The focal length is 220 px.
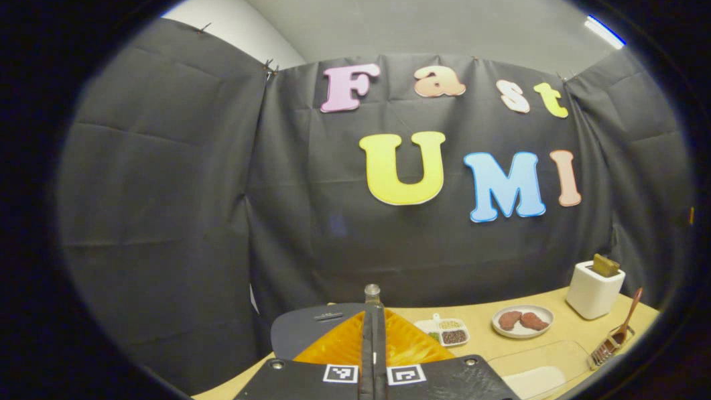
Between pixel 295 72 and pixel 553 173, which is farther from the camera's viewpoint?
pixel 295 72

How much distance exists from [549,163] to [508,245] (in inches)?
20.22

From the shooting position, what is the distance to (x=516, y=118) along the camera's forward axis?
75.6 cm

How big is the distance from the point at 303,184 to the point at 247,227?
1.175 feet

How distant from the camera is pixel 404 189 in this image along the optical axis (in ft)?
2.617

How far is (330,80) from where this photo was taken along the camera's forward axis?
100.6 cm

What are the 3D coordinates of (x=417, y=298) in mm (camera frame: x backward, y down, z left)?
(-763, 458, -243)

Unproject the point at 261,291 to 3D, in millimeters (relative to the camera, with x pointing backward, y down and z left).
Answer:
(-889, 503, 468)

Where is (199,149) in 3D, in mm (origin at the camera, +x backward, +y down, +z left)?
(-699, -235, 659)

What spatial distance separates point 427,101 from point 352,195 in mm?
615

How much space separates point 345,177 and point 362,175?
0.070m

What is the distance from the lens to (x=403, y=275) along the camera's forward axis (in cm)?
77.6

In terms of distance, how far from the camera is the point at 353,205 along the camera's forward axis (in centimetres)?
83.7

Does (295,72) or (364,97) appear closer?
(364,97)

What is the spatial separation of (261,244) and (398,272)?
2.020 feet

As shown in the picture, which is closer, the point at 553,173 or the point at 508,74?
the point at 553,173

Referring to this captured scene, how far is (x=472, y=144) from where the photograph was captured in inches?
31.00

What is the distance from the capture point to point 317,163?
2.977ft

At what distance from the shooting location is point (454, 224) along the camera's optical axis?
0.760m

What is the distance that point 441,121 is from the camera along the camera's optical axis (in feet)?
2.746

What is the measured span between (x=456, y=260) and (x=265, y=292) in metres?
0.879
